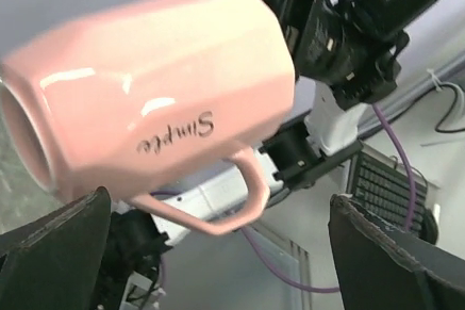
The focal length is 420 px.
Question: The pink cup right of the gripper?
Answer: Nope

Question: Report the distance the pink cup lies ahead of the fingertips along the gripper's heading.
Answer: 33 millimeters

